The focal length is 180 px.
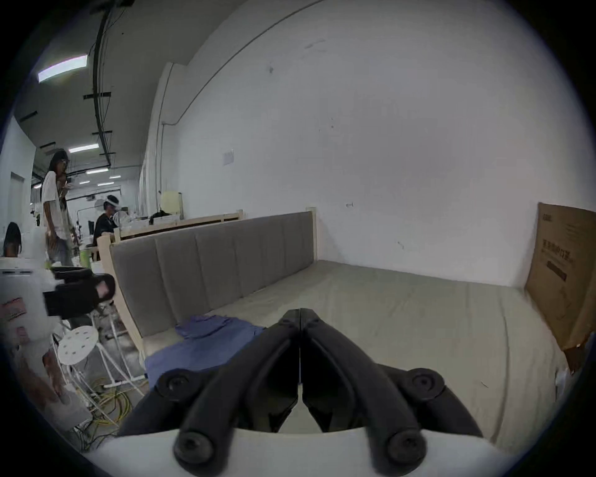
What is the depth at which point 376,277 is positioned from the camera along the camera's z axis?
2.953ft

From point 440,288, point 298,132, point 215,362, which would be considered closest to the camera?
point 215,362

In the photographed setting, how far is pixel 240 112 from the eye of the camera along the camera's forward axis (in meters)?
1.574

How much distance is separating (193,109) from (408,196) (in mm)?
3888

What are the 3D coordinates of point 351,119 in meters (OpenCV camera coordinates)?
(0.345, -0.767, 0.928)

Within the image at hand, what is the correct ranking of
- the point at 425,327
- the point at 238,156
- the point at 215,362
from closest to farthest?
1. the point at 215,362
2. the point at 425,327
3. the point at 238,156

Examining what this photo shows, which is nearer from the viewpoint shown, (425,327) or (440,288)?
(425,327)

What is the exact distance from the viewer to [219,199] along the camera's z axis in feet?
6.929

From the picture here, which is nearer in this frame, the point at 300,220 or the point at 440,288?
the point at 440,288

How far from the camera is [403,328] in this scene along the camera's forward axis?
48.2cm

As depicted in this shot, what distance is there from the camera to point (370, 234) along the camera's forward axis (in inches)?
40.75

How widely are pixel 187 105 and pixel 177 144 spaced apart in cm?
103.2

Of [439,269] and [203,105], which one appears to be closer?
[439,269]

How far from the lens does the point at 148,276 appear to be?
45.3cm

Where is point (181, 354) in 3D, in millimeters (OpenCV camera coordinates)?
(-356, 354, 383)

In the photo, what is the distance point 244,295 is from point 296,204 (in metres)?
0.811

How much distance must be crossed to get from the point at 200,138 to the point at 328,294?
9.675 ft

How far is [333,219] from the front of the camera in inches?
46.49

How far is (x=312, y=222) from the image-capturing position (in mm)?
1220

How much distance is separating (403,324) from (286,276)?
686 mm

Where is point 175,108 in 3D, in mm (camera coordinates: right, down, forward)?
(-2692, -2866, 2552)

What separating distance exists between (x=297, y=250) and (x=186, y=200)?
3127 mm

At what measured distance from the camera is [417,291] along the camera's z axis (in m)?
0.690
